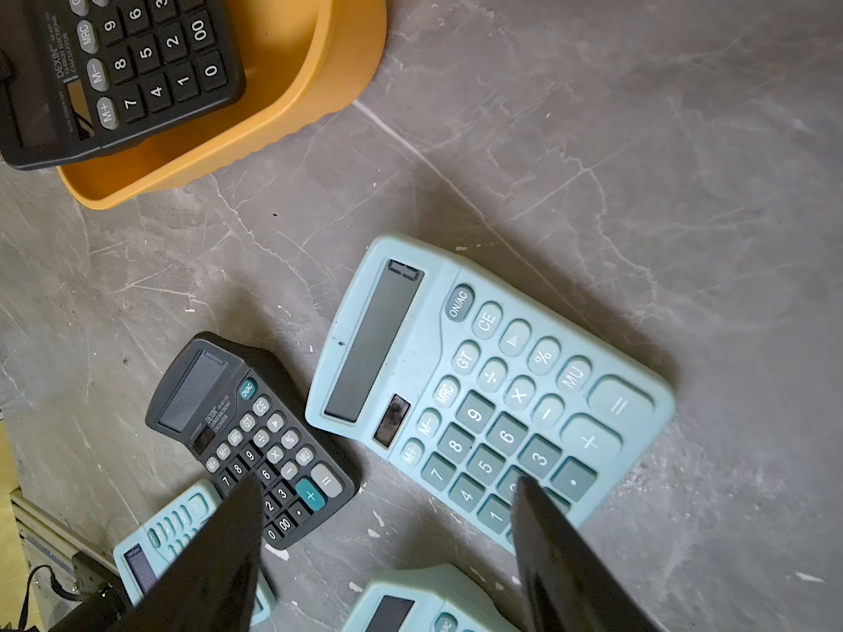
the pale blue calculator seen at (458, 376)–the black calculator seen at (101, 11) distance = 28 cm
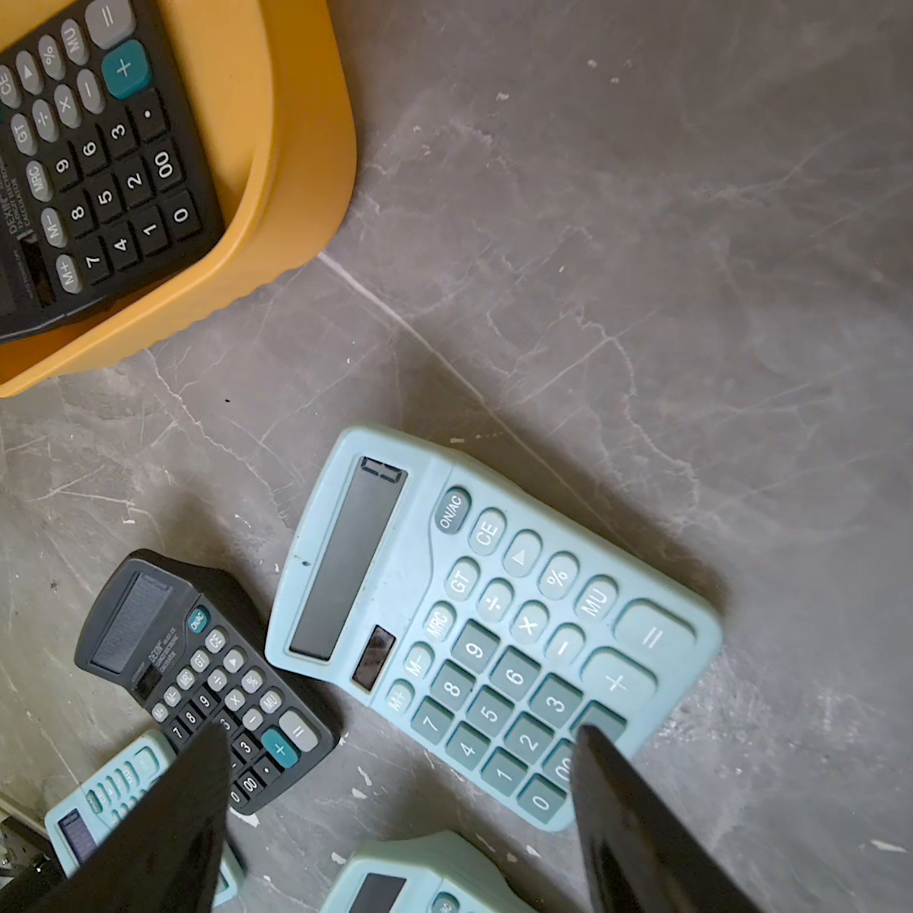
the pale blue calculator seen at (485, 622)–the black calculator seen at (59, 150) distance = 29 cm
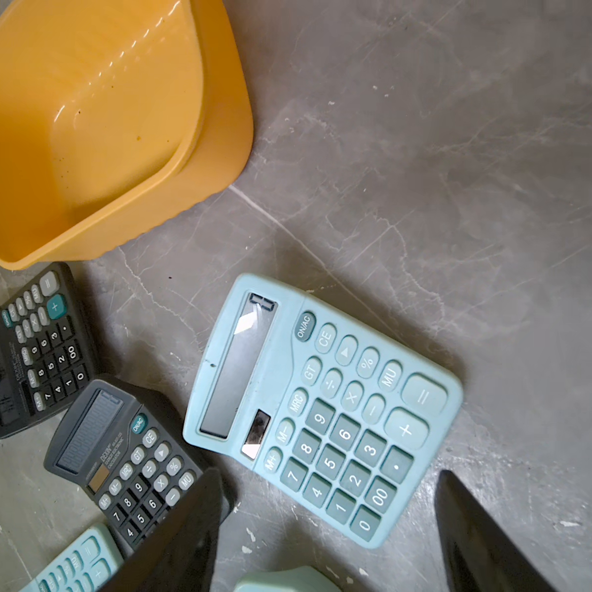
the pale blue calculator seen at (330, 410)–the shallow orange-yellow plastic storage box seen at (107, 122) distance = 31 cm
